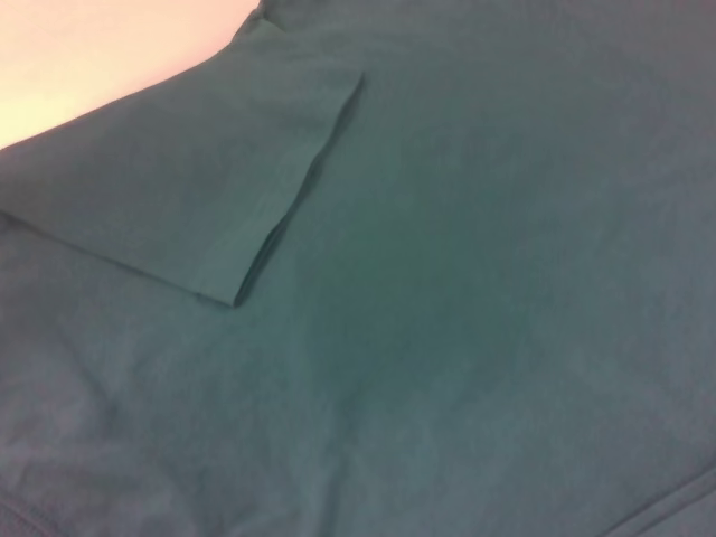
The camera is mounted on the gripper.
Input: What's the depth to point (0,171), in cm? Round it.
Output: 39 centimetres
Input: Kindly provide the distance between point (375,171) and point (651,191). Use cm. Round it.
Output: 16 centimetres
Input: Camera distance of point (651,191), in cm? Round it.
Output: 38 centimetres
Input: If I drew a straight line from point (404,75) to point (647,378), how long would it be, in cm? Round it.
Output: 24 centimetres
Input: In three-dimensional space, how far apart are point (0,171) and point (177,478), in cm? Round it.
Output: 22 centimetres
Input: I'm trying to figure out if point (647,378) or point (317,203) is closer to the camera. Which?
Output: point (647,378)
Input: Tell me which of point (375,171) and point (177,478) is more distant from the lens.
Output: point (375,171)
